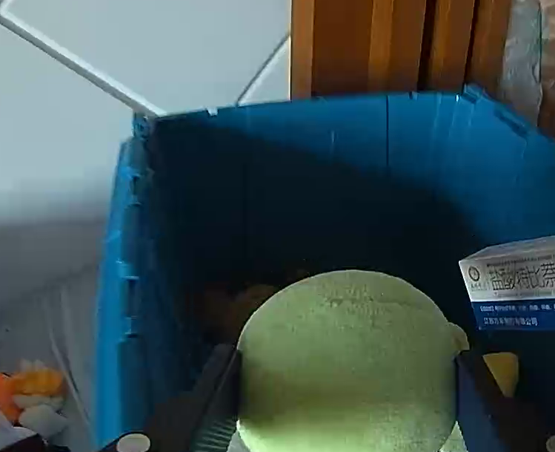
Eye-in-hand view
### Can you tell me whether the spot at (49, 384) or the spot at (52, 135) is closer to the camera?
The spot at (49, 384)

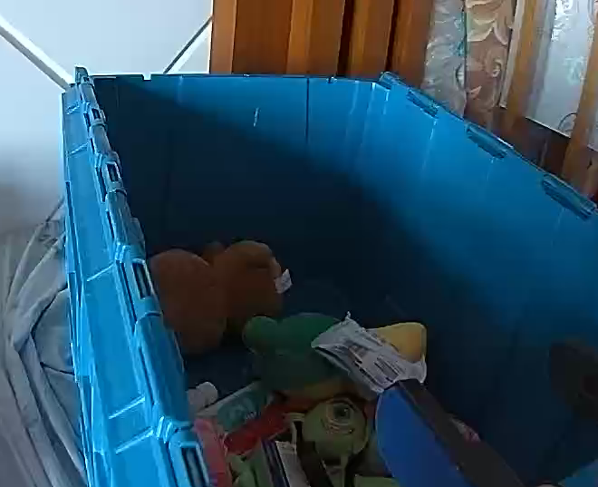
### Can you tell me whether the spot at (104, 10) or the spot at (184, 299) is closer to the camera?
The spot at (184, 299)

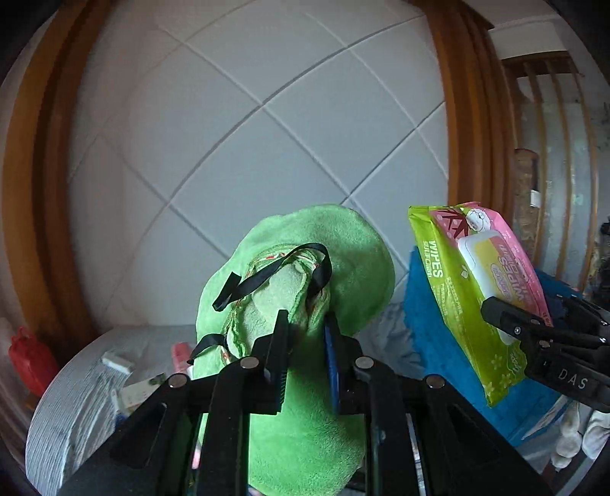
### Can you tell me whether the spot at (369, 126) or the spot at (185, 163) is closer to the camera?
The spot at (185, 163)

